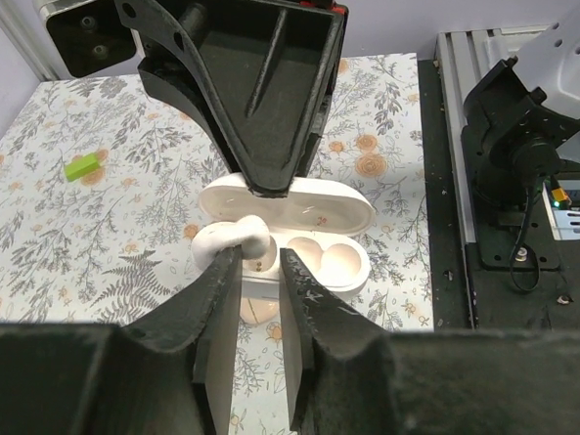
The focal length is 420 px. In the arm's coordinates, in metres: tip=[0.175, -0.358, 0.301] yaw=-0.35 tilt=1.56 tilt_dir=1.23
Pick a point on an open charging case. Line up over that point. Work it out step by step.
Open charging case: at (320, 210)
Where the gripper would land: (257, 257)
Gap right in the image ≈ 0.024 m
Gap up in the image ≈ 0.016 m
Image right, in the arm's axes = (cos(yaw), sin(yaw)) = (cos(-0.35), sin(-0.35)) = (0.939, -0.343)
Image up, in the arm's axes = (-sin(yaw), cos(yaw)) = (0.343, 0.939)
Move = gap right × image right + gap up × image up = 0.024 × (0.939, -0.343) + 0.016 × (0.343, 0.939) = (0.028, 0.007) m
New position = tip + move = (0.175, -0.358) + (0.028, 0.007) = (0.203, -0.351) m
Length of the move = √(0.028² + 0.007²) = 0.029 m
Lined up before the move (within 0.02 m)? 0.029 ≥ 0.02, so no
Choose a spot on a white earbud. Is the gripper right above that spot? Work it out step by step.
White earbud: at (220, 239)
Where the gripper would land: (257, 257)
Gap right in the image ≈ -0.011 m
Gap up in the image ≈ 0.003 m
Image right, in the arm's axes = (cos(yaw), sin(yaw)) = (cos(-0.35), sin(-0.35)) = (0.939, -0.343)
Image up, in the arm's axes = (-sin(yaw), cos(yaw)) = (0.343, 0.939)
Move = gap right × image right + gap up × image up = -0.011 × (0.939, -0.343) + 0.003 × (0.343, 0.939) = (-0.009, 0.007) m
New position = tip + move = (0.175, -0.358) + (-0.009, 0.007) = (0.166, -0.351) m
Length of the move = √((-0.009)² + 0.007²) = 0.011 m
Lined up (within 0.02 m)? 0.011 < 0.02, so yes
